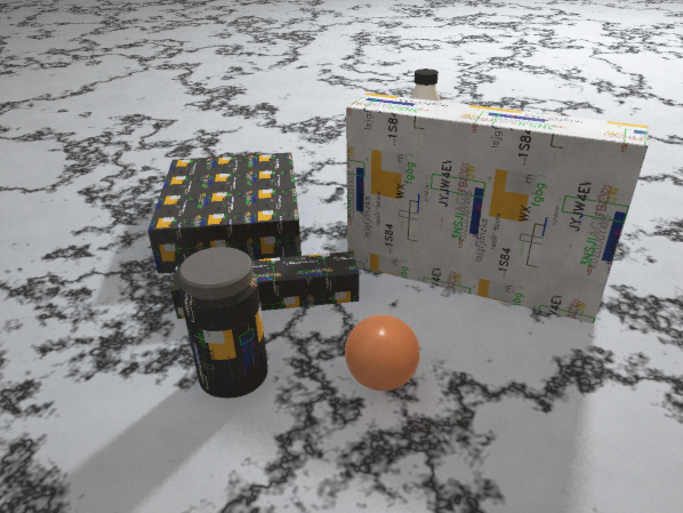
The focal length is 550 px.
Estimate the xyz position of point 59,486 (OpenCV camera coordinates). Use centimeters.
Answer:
(-21.6, 17.6, 42.1)

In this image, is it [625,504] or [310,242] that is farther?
[310,242]

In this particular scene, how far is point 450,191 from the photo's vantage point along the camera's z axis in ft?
1.849

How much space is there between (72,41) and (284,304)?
1.605m

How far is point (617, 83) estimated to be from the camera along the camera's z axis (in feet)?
4.213

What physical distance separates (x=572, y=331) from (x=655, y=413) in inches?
4.37

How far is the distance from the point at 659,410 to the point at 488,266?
0.204m

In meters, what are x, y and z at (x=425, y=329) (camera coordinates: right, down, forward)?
(0.086, 0.075, 0.568)

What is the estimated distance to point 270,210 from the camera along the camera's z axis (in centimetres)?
66.1

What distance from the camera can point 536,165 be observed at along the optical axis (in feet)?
1.685

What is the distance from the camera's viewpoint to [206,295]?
1.399 ft

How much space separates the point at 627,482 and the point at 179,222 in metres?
0.508

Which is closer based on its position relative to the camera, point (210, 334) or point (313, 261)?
point (210, 334)

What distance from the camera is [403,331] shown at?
1.549 feet

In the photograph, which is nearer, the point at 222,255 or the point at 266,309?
the point at 222,255

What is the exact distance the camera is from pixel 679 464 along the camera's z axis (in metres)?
0.429

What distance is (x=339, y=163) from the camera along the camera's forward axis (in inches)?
36.43
